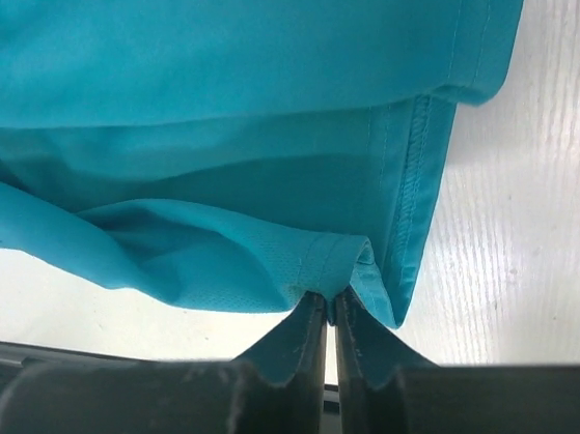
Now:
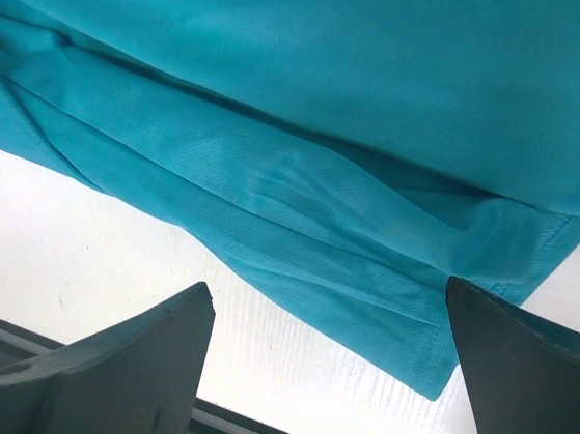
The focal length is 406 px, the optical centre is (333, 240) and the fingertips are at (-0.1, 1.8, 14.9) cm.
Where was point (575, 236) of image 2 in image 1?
[444, 115]
